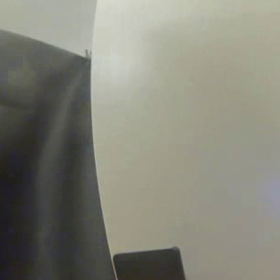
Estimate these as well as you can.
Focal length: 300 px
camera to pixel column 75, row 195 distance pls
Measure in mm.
863 mm
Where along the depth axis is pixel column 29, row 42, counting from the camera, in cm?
87.7 cm
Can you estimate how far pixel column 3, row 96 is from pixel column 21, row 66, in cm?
13.5 cm
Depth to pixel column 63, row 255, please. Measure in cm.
74.2 cm
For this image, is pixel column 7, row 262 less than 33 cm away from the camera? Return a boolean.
false
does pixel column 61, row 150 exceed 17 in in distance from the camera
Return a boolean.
true
